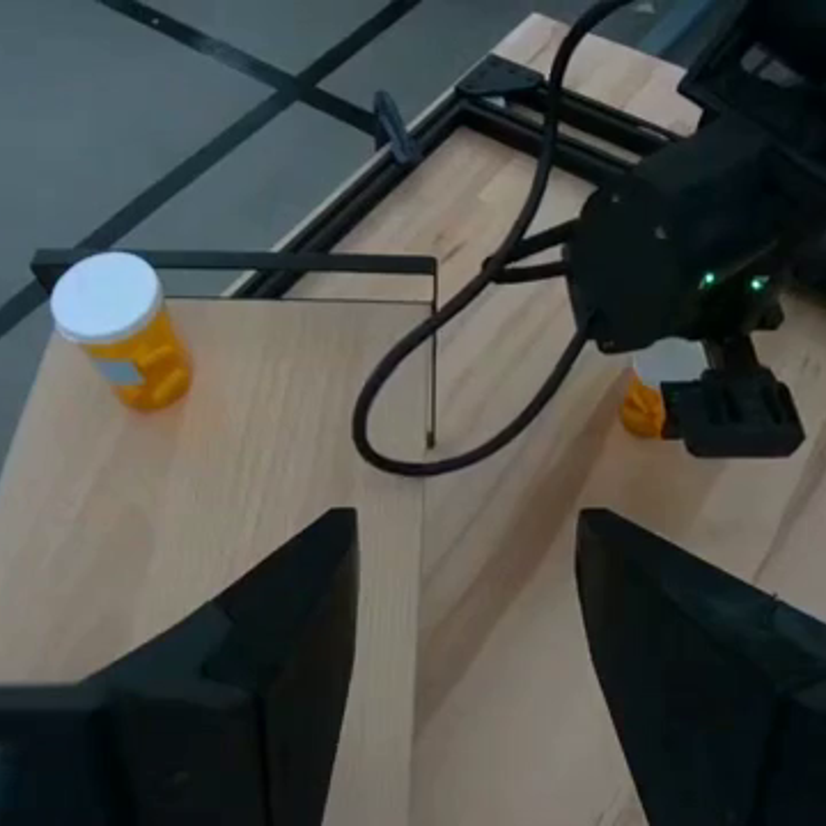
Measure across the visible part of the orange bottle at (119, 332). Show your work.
Real size ~ 7.2 cm
Endpoints: (89, 257), (149, 406)
Size in the image = sqrt((149 - 89)**2 + (406 - 257)**2) = 161 px
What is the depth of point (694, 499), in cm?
48.4
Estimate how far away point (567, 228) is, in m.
0.335
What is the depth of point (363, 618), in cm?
30.4
